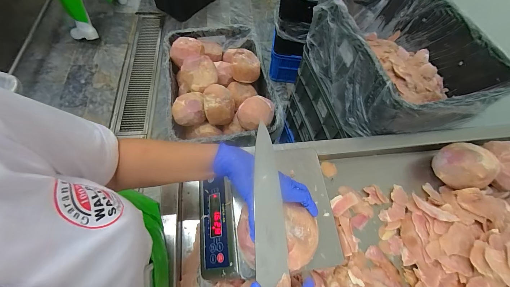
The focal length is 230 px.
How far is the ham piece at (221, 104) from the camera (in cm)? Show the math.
Opposite edges: (218, 84), (218, 125)
Actual size ≈ 13.5 cm
Size in the image = 125 - 84 = 41 px
Distance = focal length · actual size / size in the image = 230 · 13.5 / 41 = 75.7 cm
